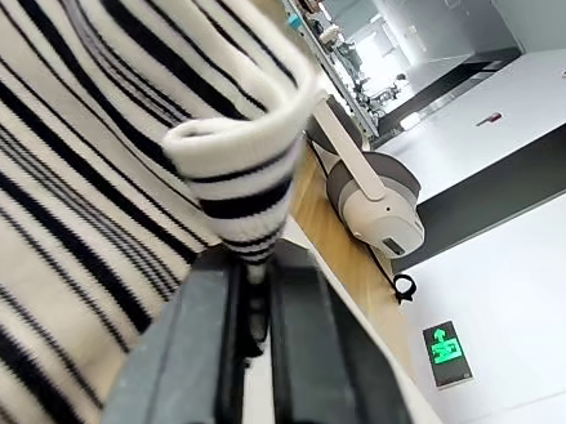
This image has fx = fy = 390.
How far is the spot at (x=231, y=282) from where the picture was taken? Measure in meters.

0.071 m.

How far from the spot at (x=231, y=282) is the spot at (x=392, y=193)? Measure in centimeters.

47.1 cm.

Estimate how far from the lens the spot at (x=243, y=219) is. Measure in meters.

0.071 m.

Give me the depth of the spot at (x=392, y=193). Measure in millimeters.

516 mm.

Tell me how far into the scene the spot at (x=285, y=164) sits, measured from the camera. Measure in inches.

2.7 in.

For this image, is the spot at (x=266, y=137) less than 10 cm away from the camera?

Yes.

